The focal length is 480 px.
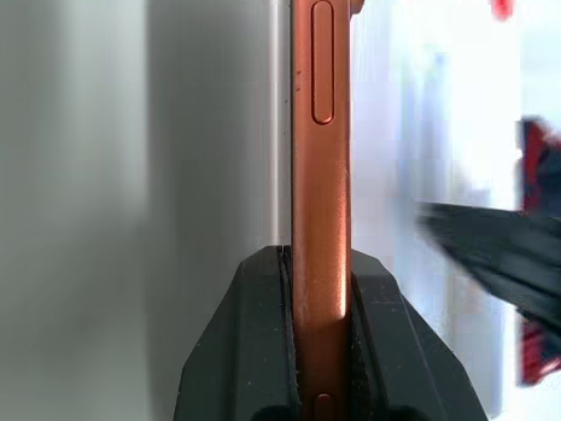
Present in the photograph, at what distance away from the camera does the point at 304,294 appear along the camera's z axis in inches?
2.76

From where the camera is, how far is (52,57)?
0.09 m

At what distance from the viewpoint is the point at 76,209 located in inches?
3.76

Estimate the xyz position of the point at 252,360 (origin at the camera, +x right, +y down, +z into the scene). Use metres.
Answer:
(-0.004, 0.019, 0.060)

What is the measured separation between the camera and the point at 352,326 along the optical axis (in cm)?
7.0

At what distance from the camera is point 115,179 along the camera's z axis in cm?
10.4

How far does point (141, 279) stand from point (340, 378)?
5.6cm

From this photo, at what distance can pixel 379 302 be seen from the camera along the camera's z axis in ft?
0.23

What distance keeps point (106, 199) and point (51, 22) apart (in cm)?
3.8

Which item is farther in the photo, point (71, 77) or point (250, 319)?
point (71, 77)

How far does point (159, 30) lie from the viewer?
11.9cm

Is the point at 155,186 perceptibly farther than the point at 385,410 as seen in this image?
Yes

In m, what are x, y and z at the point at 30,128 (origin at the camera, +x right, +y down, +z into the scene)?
(-0.048, -0.016, 0.089)

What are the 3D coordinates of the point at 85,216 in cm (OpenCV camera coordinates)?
(-4.1, 0.1, 9.7)

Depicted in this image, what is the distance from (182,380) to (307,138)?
0.127 ft

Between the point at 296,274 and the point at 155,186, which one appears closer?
the point at 296,274

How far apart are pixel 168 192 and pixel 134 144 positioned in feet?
0.05

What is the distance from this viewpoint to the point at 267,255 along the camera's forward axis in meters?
0.09

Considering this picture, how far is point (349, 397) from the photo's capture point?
0.07 metres

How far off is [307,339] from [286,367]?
1.0cm
